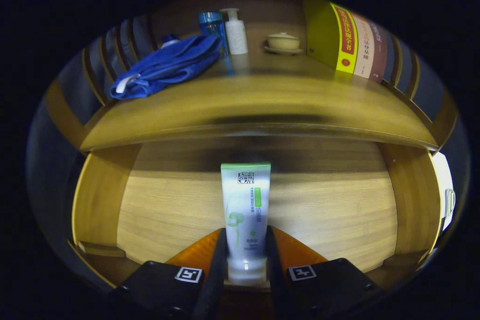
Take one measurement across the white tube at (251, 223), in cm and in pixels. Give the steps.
Actual size ≈ 3.5 cm
Endpoints: (225, 223), (267, 223)
Size in the image = 267 − 225 = 42 px
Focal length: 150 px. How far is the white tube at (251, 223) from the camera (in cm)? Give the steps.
Depth = focal length × actual size / size in the image = 150 × 3.5 / 42 = 12.5 cm
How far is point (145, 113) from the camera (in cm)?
14.3
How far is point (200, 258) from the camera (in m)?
0.085
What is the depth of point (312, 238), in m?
0.174
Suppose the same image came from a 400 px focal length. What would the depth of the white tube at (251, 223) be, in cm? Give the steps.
Depth = focal length × actual size / size in the image = 400 × 3.5 / 42 = 33.3 cm
